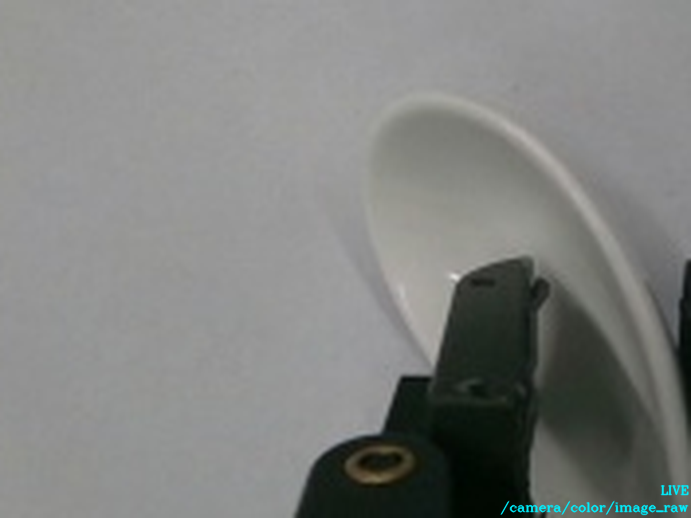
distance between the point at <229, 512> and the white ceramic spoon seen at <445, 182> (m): 0.052
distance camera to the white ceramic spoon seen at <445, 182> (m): 0.107
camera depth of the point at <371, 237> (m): 0.114
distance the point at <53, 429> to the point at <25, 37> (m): 0.070
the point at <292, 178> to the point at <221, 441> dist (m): 0.040
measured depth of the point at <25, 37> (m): 0.160
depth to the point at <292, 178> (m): 0.134
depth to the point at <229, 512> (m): 0.117
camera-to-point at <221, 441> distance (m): 0.122
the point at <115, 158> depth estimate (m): 0.145
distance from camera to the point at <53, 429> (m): 0.129
